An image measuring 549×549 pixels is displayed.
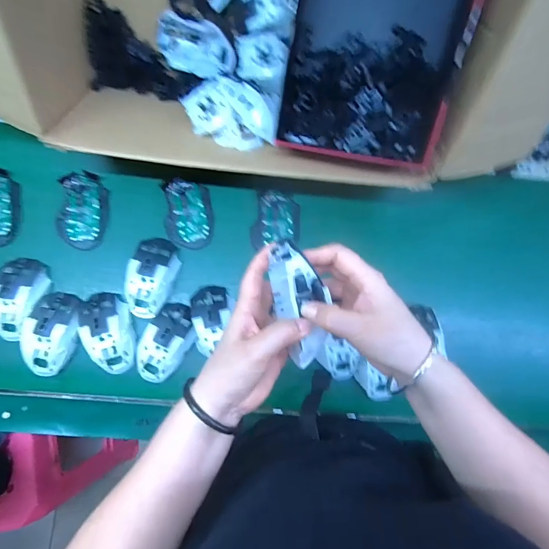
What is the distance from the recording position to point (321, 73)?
1.481ft

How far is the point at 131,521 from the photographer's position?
0.878 feet

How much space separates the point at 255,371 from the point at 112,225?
599 mm

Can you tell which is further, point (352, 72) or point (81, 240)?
point (81, 240)

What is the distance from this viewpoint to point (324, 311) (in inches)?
11.15

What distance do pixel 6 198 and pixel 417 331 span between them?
60.3cm

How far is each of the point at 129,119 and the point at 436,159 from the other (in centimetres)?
43.5

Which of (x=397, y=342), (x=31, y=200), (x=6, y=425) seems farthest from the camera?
(x=31, y=200)

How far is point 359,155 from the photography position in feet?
1.560

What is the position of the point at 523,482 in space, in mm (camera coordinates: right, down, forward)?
(190, 159, 273)

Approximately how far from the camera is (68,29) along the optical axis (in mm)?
477

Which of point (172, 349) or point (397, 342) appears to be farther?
point (172, 349)

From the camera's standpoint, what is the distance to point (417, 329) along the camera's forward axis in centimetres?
28.6

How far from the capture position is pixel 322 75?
0.451 metres

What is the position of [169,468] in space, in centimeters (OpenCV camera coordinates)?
(-8.0, 14.8, 27.3)

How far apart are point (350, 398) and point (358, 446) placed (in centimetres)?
19.3

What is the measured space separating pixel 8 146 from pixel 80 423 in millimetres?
476

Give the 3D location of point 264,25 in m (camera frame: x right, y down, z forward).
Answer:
(-0.014, -0.333, 0.478)

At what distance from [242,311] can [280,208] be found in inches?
11.55

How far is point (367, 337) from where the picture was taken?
283 mm

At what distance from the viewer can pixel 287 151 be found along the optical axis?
0.520 metres

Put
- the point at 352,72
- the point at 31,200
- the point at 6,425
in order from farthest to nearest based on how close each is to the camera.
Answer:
1. the point at 31,200
2. the point at 6,425
3. the point at 352,72

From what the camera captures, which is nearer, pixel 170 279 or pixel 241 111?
pixel 241 111
